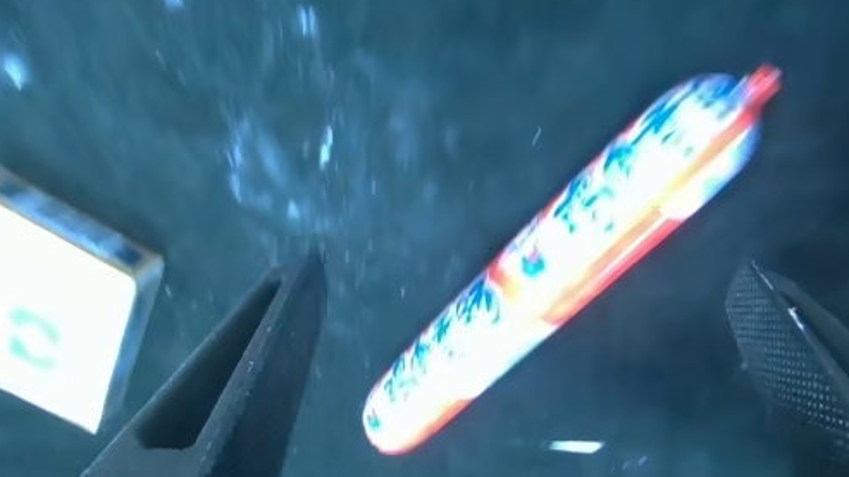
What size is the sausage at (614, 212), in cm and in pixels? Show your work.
Actual span ≈ 17.1 cm
Edges: (368, 441), (771, 67)
Apparent span = √((771 − 368)² + (441 − 67)²) = 550 px
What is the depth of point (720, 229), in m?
0.17
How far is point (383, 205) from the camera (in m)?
0.18
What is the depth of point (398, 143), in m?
0.17
